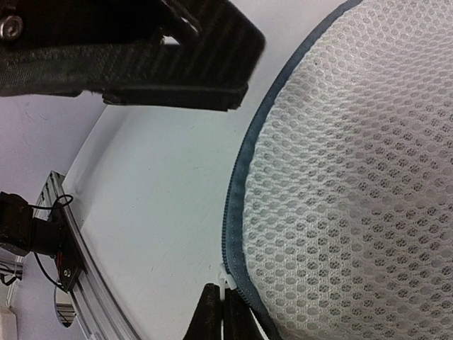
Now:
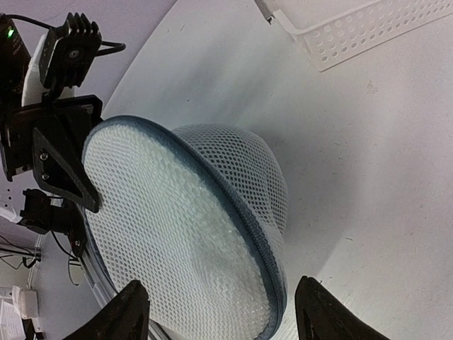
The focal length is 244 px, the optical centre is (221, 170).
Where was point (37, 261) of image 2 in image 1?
[17, 279]
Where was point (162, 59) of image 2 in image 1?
hidden
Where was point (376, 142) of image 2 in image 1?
out of view
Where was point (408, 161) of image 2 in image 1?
out of view
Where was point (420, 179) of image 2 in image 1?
out of view
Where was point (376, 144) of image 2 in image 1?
out of view
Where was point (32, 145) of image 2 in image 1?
out of view
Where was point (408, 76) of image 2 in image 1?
out of view
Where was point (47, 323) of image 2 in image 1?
out of view
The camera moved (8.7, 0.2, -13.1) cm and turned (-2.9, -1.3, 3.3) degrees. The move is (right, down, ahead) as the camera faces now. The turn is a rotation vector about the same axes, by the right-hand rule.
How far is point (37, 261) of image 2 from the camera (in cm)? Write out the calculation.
In image 1: (17, 279)
Lens distortion: too large to triangulate
Depth by eye ≈ 62.2 cm
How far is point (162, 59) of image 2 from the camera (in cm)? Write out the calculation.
In image 1: hidden, so can't triangulate
Depth by eye ≈ 53.2 cm
